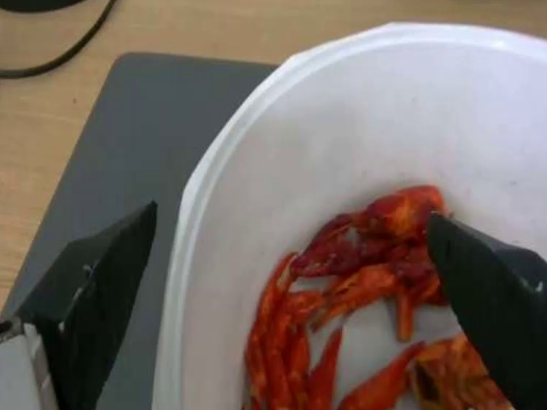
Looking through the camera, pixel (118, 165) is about 25.5 centimetres away.
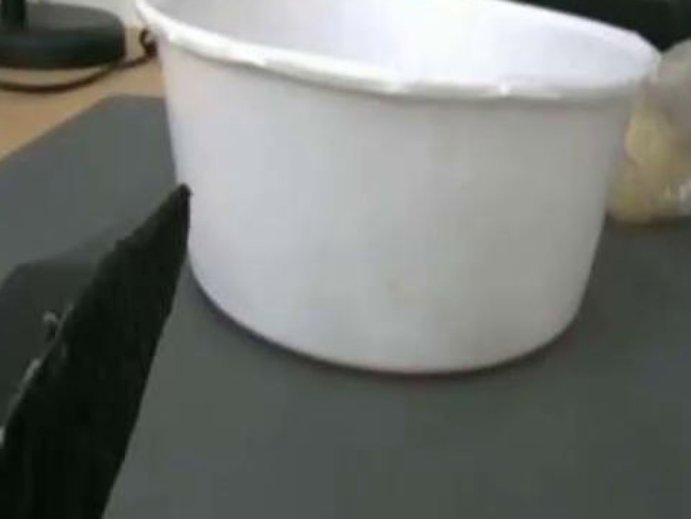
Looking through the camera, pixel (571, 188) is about 26.7 centimetres away.
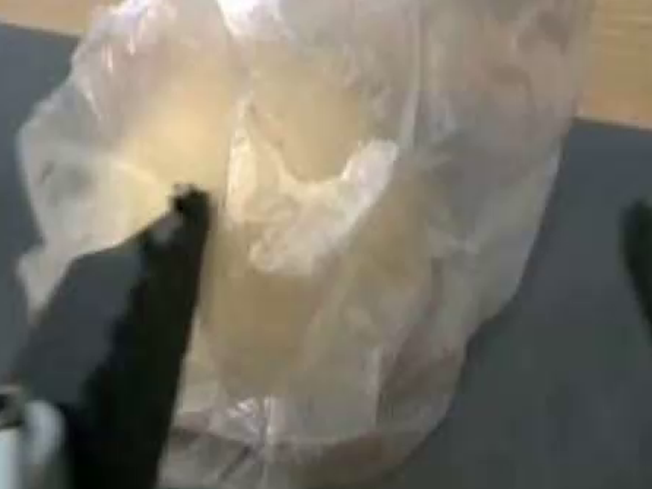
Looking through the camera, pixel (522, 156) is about 14.0 centimetres away.
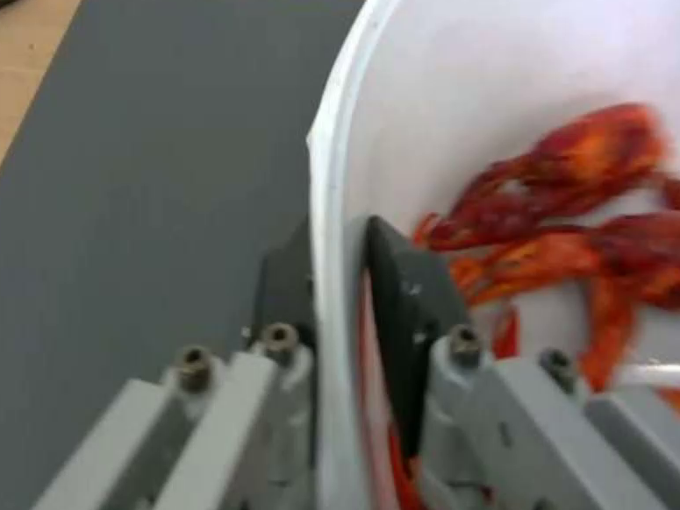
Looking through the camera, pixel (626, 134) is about 18.5 centimetres away.
